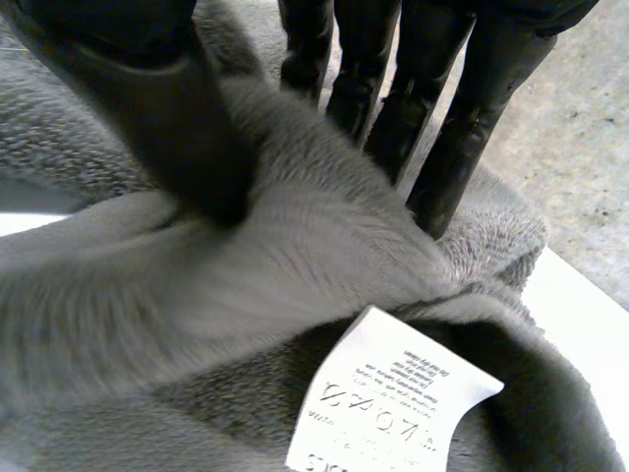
- depth at point column 509, row 147: 55.5 cm.
- viewer distance to point column 616, row 96: 47.9 cm.
- viewer distance to point column 547, row 161: 52.9 cm.
- measured depth of point column 624, row 133: 47.8 cm.
- point column 612, row 40 range from camera: 47.6 cm.
